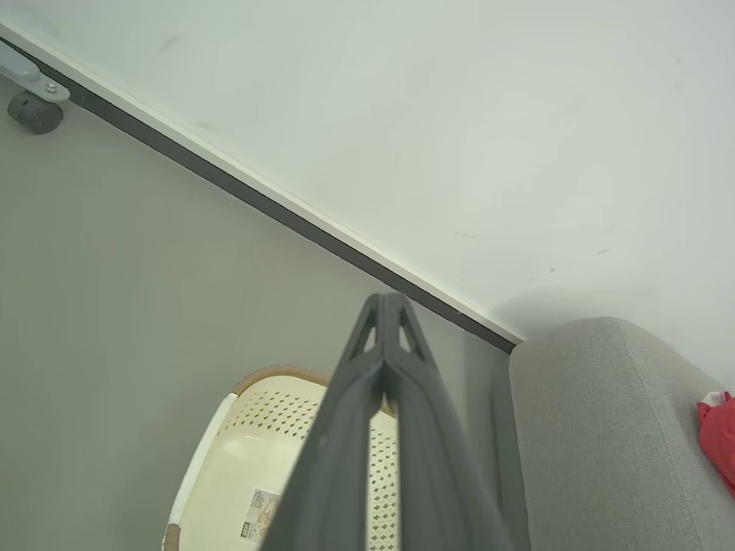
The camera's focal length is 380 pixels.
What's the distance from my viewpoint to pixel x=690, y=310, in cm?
Estimated at 73.4 centimetres.
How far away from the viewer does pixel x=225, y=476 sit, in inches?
17.8 inches.
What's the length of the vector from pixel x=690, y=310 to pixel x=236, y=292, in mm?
~886 millimetres
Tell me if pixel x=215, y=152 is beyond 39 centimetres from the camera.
Yes
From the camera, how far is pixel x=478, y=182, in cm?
60.6 centimetres or so.
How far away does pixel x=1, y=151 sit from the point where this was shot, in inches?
About 19.6 inches.
